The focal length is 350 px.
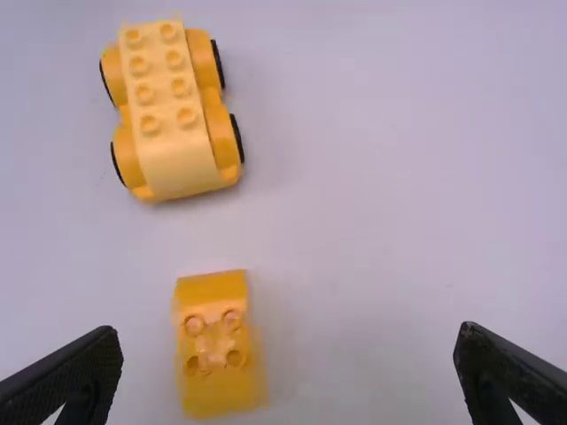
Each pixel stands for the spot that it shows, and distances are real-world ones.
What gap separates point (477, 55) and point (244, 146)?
16.4cm

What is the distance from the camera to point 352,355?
16.3 cm

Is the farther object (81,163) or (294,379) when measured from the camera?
(81,163)

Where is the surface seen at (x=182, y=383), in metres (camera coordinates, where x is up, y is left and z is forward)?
(-0.066, 0.040, 0.136)

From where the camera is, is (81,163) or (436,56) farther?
(436,56)

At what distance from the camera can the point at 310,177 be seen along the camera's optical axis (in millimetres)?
190

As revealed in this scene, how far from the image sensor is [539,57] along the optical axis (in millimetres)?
226

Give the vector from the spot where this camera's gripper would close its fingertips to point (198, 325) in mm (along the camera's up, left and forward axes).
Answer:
(-9, 36, 45)

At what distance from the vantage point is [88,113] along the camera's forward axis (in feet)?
0.639

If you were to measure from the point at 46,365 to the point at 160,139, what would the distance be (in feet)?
0.334

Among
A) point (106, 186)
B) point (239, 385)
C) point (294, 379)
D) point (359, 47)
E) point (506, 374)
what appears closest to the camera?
point (506, 374)

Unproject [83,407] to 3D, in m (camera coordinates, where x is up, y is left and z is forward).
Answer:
(-0.046, 0.048, 0.082)

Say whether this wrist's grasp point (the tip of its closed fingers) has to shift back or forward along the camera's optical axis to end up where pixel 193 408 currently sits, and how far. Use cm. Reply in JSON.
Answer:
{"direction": "forward", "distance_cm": 4.3}

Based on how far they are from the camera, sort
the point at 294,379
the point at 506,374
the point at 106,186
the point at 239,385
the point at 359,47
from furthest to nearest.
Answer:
the point at 359,47 > the point at 106,186 > the point at 294,379 > the point at 239,385 > the point at 506,374

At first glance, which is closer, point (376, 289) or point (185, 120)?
point (185, 120)

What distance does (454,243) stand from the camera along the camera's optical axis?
0.183 metres

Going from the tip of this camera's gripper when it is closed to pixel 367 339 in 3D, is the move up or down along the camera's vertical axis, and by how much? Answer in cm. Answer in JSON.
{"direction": "down", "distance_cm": 2.4}

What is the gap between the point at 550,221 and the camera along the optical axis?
190mm

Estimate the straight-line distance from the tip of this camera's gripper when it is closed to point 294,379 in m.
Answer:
0.076

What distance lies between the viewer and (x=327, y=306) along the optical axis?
0.170 metres

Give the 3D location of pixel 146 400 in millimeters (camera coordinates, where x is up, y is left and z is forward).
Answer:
(-82, 61, 153)

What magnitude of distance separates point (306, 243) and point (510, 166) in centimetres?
12.9

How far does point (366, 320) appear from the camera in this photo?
16.9 cm

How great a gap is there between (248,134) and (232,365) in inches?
4.76

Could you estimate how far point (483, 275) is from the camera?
0.586ft

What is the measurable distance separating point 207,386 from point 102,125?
149 millimetres

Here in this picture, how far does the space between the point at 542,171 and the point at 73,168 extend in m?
0.263
